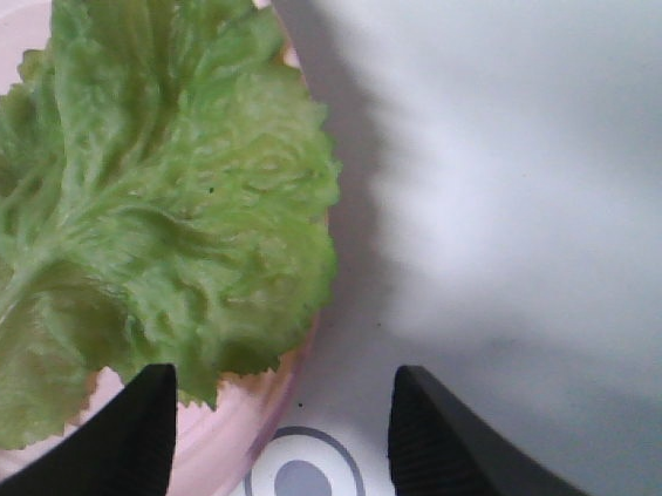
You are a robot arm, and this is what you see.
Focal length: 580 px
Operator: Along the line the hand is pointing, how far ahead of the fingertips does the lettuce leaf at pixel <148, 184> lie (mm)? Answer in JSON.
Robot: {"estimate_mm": 45}
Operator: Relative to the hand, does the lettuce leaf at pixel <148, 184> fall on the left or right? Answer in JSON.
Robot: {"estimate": "left"}
